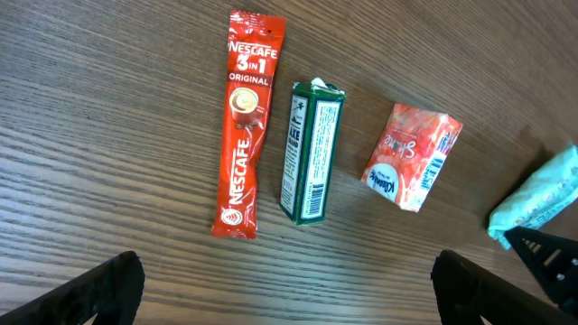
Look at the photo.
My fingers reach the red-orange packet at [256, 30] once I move 2.0 centimetres to the left, 6.7 centimetres up and 12.4 centimetres forward.
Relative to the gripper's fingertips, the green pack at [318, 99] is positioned 1.8 centimetres to the right, 2.8 centimetres up and 10.9 centimetres forward.
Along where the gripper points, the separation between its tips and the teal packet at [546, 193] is 20.5 centimetres.
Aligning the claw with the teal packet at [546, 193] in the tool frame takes 28.7 centimetres to the right and 10.0 centimetres down.
